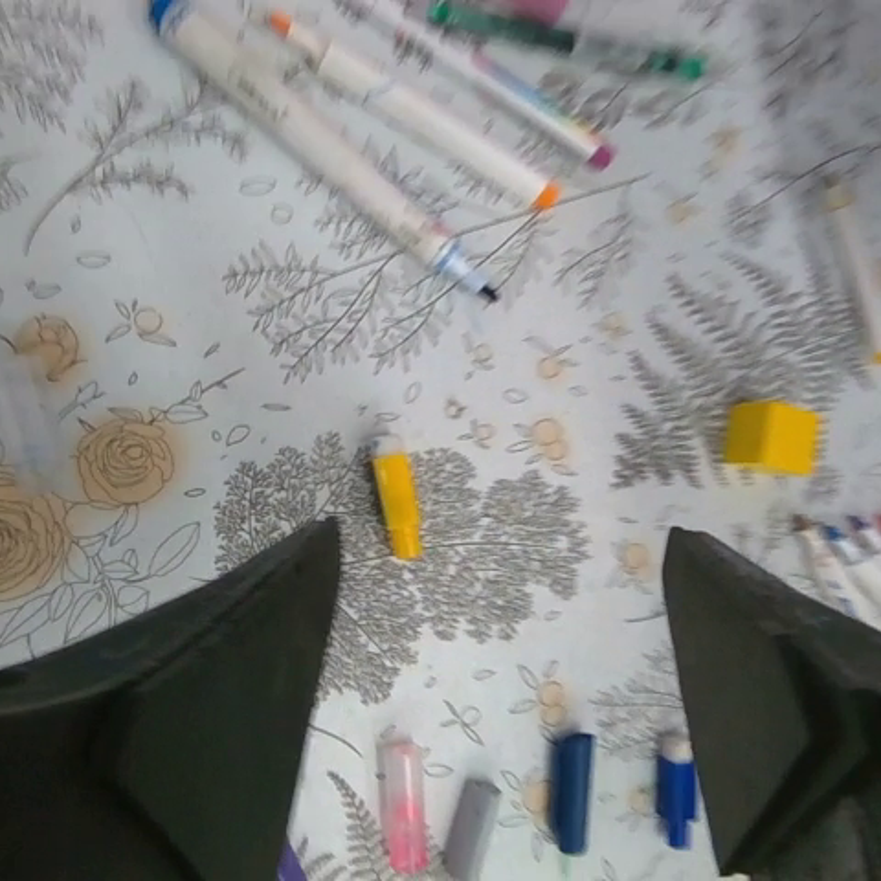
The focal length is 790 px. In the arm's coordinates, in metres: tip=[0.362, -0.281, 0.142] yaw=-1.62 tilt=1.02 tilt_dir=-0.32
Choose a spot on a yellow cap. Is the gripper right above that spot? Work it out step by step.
Yellow cap: at (397, 505)
Where the gripper would land: (353, 536)
Error right in the picture ~ 0.010 m
Error up in the picture ~ 0.011 m
Picture right, in the arm's axes = (cos(yaw), sin(yaw)) = (cos(-1.62), sin(-1.62)) = (-0.049, -0.999)
Picture up, in the arm's axes = (-sin(yaw), cos(yaw)) = (0.999, -0.049)
Move = error right * picture right + error up * picture up = 0.010 * (-0.049, -0.999) + 0.011 * (0.999, -0.049) = (0.010, -0.011) m
New position = tip + move = (0.362, -0.281) + (0.010, -0.011) = (0.372, -0.292) m
Length of the move = sqrt(0.010**2 + (-0.011)**2) = 0.015 m
Lined up (within 0.02 m)? 0.015 < 0.02, so yes
